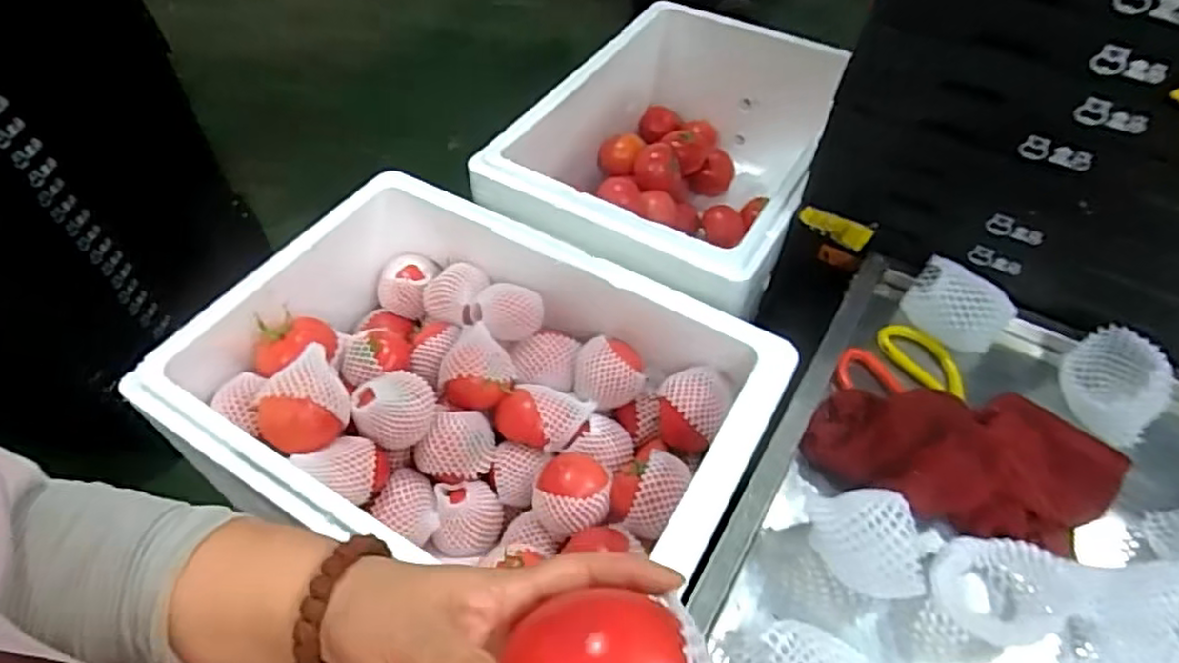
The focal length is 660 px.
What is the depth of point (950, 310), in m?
0.607
